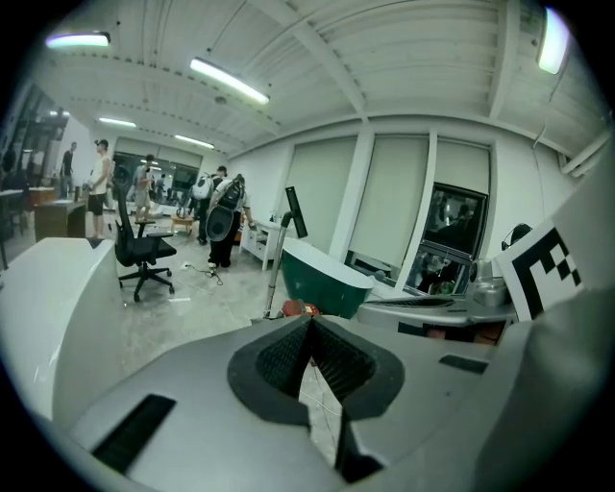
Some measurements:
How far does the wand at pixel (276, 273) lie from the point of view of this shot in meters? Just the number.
0.754

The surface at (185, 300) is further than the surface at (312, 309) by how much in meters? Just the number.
0.167

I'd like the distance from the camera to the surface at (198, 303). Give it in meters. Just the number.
1.159

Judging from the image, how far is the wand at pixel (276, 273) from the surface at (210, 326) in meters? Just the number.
0.860

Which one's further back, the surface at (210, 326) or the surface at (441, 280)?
surface at (441, 280)

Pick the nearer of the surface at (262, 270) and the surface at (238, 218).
surface at (238, 218)

